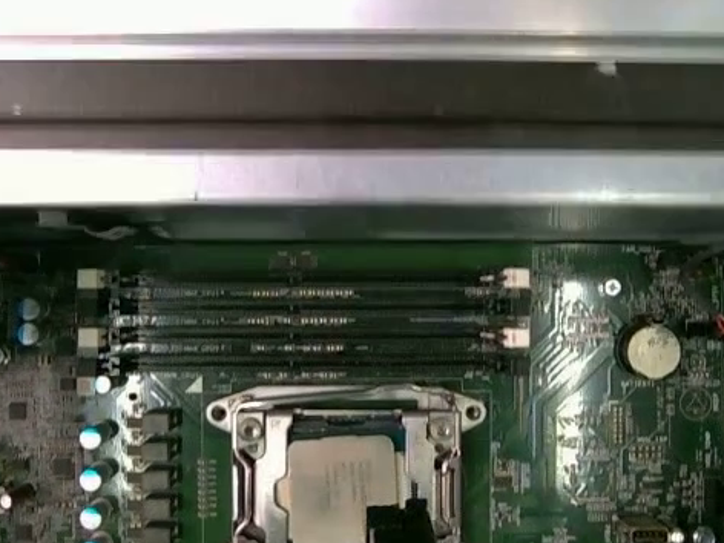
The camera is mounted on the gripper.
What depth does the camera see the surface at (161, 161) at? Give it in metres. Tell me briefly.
I'd estimate 0.077 m.
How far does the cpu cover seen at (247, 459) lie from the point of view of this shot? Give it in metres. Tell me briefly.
0.218 m from the camera.
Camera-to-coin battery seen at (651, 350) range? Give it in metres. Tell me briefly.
Looks like 0.221 m.
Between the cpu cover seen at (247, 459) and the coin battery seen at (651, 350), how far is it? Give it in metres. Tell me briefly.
Looks like 0.152 m.
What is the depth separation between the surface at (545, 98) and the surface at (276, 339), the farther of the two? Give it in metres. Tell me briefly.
0.147 m.
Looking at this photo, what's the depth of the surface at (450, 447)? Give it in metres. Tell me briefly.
The surface at (450, 447) sits about 0.219 m away.
